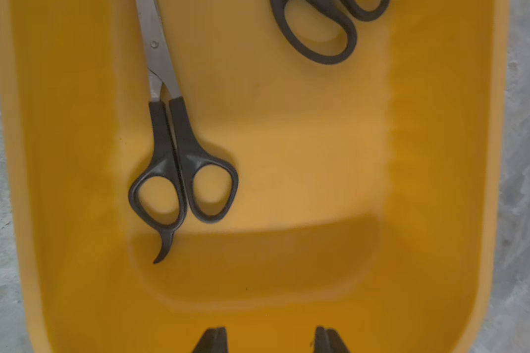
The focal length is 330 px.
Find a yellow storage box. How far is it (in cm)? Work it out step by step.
Position in the image: (15, 128)
Endpoints: (4, 137), (501, 137)
Span in pixels = 501 - 4 = 497 px
True span ≈ 15.8 cm
Distance = focal length * true span / span in pixels = 330 * 15.8 / 497 = 10.5 cm
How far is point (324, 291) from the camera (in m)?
0.17
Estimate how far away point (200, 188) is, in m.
0.16
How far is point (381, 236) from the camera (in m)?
0.17
